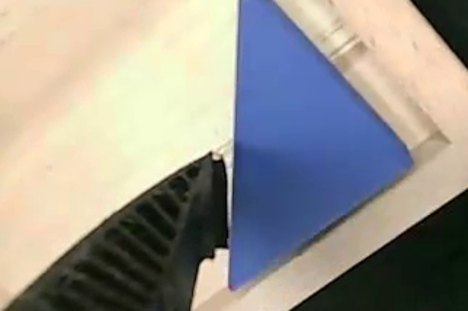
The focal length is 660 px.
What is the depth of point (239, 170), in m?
0.145
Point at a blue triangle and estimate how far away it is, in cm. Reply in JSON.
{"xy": [316, 153], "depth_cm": 14.3}
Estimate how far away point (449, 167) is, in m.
0.144
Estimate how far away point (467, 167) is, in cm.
14.4
